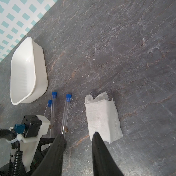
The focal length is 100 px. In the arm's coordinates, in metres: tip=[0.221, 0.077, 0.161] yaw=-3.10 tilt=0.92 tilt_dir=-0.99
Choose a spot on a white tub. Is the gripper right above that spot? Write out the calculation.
White tub: at (40, 68)
Where the gripper would land: (113, 129)
Gap right in the picture ≈ -0.237 m
Gap up in the picture ≈ 0.178 m
Picture right, in the arm's axes = (cos(yaw), sin(yaw)) = (cos(-3.10), sin(-3.10)) = (-0.999, -0.042)
Picture up, in the arm's axes = (-sin(yaw), cos(yaw)) = (0.042, -0.999)
Move = gap right * picture right + gap up * picture up = -0.237 * (-0.999, -0.042) + 0.178 * (0.042, -0.999) = (0.244, -0.168) m
Target = tip + move = (0.221, 0.077) + (0.244, -0.168) = (0.465, -0.091) m
Distance to move = sqrt(0.244^2 + (-0.168)^2) = 0.296 m
Lined up (within 0.02 m)? 0.296 >= 0.02, so no
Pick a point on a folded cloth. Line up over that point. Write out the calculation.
Folded cloth: at (102, 119)
Where the gripper would land: (113, 129)
Gap right in the picture ≈ -0.016 m
Gap up in the picture ≈ 0.018 m
Picture right, in the arm's axes = (cos(yaw), sin(yaw)) = (cos(-3.10), sin(-3.10)) = (-0.999, -0.042)
Picture up, in the arm's axes = (-sin(yaw), cos(yaw)) = (0.042, -0.999)
Move = gap right * picture right + gap up * picture up = -0.016 * (-0.999, -0.042) + 0.018 * (0.042, -0.999) = (0.017, -0.017) m
Target = tip + move = (0.221, 0.077) + (0.017, -0.017) = (0.238, 0.060) m
Distance to move = sqrt(0.017^2 + (-0.017)^2) = 0.024 m
Lined up before the move (within 0.02 m)? 0.024 >= 0.02, so no
